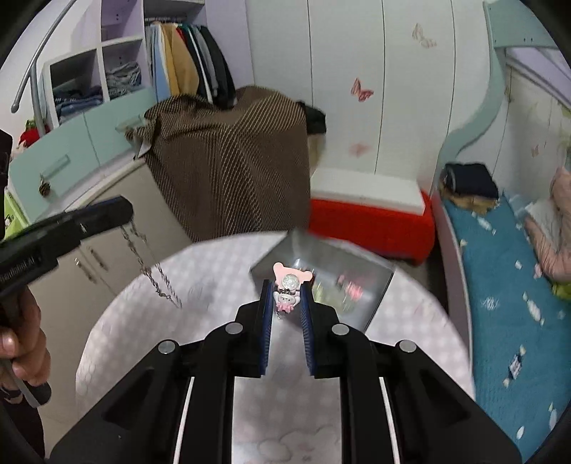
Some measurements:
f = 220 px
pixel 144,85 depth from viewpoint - 694 millimeters
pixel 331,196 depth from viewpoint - 1100 millimeters
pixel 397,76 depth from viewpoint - 817 millimeters
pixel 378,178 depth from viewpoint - 1164 millimeters
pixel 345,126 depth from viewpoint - 1117 millimeters
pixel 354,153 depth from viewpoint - 1201 millimeters
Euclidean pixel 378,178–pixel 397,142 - 246 millimeters
